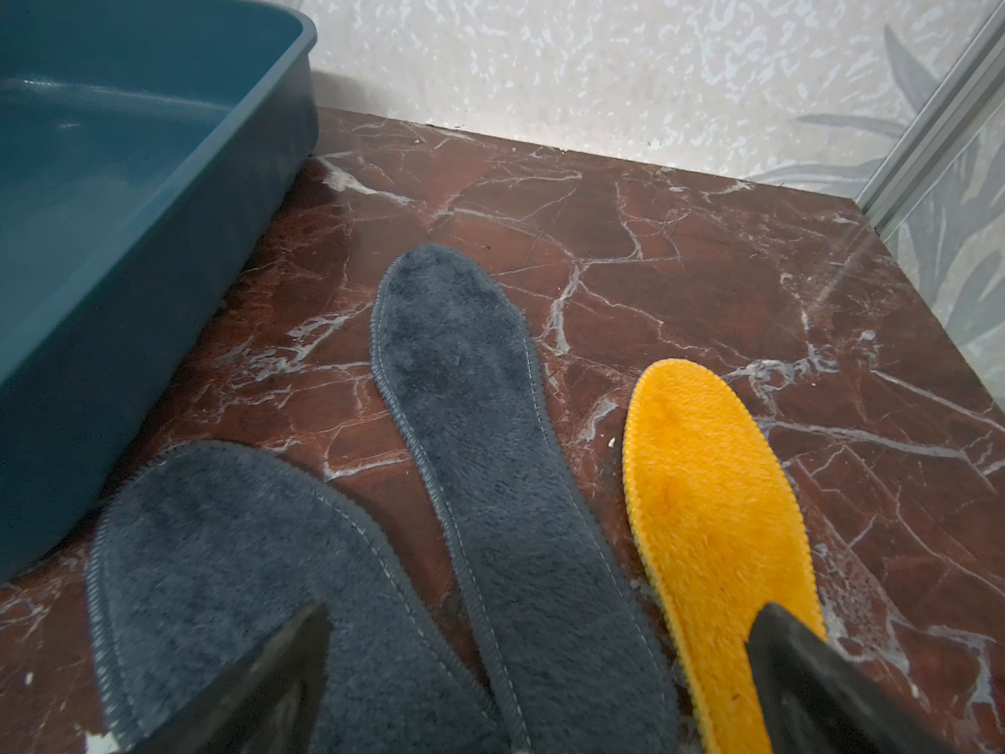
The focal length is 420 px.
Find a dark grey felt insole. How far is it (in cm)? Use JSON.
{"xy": [573, 658], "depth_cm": 14.9}
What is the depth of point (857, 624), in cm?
17.2
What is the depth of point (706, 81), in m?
0.364
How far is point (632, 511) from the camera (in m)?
0.180
